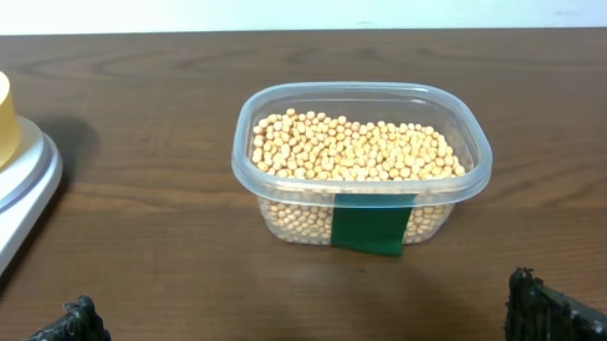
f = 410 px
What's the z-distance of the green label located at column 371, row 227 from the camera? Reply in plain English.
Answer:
10.1 inches or so.
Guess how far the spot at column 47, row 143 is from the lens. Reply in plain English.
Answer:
It's about 12.7 inches away.
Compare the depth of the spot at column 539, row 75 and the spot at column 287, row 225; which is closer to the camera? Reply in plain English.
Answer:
It's the spot at column 287, row 225.
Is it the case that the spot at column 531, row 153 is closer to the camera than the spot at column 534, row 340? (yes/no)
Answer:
no
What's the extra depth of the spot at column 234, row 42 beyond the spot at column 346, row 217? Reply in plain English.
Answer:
11.6 inches, approximately.
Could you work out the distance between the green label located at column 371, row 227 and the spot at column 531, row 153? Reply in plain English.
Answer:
About 7.9 inches apart.
